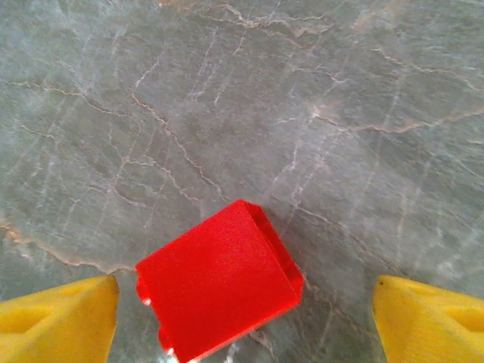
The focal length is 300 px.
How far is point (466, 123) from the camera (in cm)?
10.1
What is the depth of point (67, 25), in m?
0.148
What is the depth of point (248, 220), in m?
0.082
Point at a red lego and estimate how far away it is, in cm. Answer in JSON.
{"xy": [225, 277], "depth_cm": 8.0}
